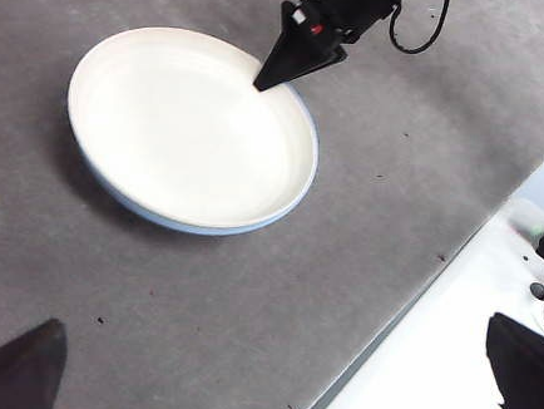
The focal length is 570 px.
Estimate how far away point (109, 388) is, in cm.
40.0
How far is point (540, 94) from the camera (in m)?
0.77
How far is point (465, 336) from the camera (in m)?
0.51
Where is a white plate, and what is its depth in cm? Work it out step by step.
Position in the image: (198, 151)
Edge pixels: (74, 74), (306, 190)
Size in the image = √((306 - 74)² + (190 - 74)²) = 259 px
Real size ≈ 21.7 cm
Distance = focal length · real size / size in the image = 570 · 21.7 / 259 = 47.8 cm
